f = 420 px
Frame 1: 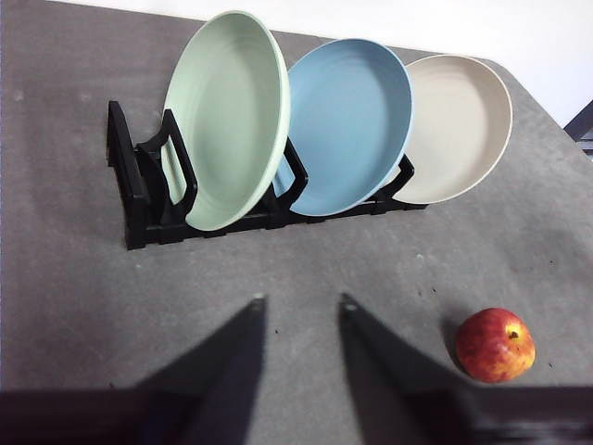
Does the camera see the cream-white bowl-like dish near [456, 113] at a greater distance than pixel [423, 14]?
No
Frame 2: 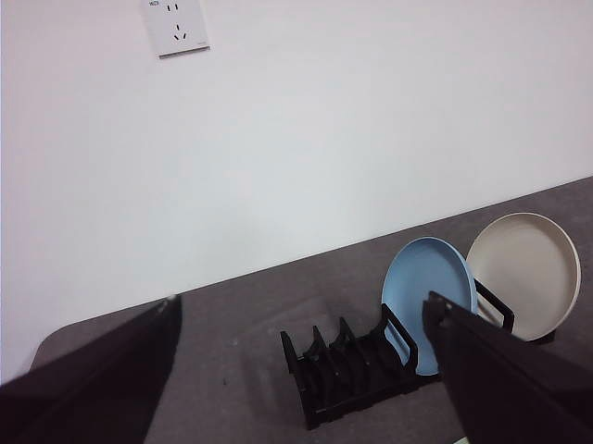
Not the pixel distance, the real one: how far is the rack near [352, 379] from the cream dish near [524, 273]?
31.3 cm
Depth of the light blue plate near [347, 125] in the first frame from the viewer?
47.1 cm
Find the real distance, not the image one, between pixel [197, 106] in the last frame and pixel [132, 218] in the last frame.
25.2 cm
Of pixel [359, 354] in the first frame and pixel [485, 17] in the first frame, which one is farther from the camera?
Pixel [485, 17] in the first frame
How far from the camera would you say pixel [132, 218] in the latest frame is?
81.6 cm
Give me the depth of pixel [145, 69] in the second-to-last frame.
56.6 cm
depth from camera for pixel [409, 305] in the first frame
48.3 cm
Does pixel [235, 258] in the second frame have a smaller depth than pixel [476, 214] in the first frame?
No
